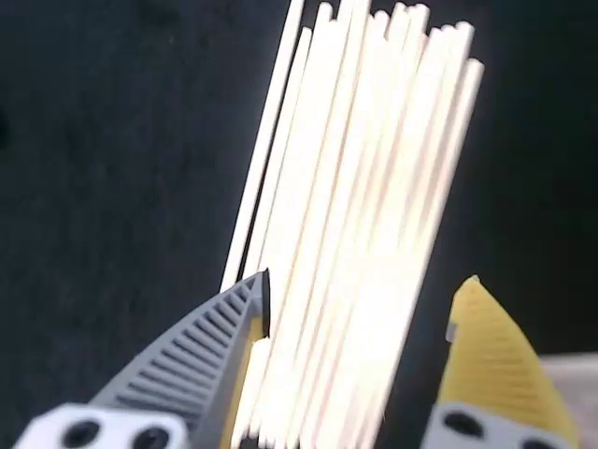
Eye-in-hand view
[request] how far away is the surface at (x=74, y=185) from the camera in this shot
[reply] It's roughly 182 mm from the lens.
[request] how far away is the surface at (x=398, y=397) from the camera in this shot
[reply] It's roughly 189 mm from the lens.
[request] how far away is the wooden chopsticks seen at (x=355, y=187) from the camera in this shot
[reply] It's roughly 176 mm from the lens.
